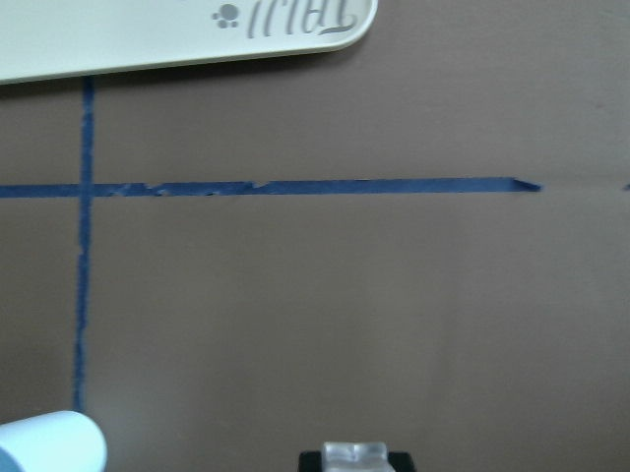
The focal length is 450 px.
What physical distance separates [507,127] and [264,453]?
0.276 m

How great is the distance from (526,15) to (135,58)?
0.923 ft

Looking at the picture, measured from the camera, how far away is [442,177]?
310mm

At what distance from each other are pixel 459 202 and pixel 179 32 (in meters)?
0.238

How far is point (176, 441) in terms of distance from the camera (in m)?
0.317

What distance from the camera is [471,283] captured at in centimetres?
30.3

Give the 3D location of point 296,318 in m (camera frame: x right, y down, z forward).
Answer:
(-0.013, 0.058, 0.314)

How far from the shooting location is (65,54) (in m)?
0.347

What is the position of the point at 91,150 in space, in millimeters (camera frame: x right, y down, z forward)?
(-169, -63, 341)

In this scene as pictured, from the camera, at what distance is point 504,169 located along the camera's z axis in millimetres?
306

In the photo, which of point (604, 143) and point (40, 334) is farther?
point (40, 334)

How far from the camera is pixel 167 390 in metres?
0.320

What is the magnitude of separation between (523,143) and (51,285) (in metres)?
0.351

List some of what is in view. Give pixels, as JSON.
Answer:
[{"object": "clear ice cube", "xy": [356, 457]}]

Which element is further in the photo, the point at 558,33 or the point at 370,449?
the point at 558,33

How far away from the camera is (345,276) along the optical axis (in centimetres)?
31.2

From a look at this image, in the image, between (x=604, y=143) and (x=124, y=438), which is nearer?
(x=604, y=143)

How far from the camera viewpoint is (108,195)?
1.104 ft
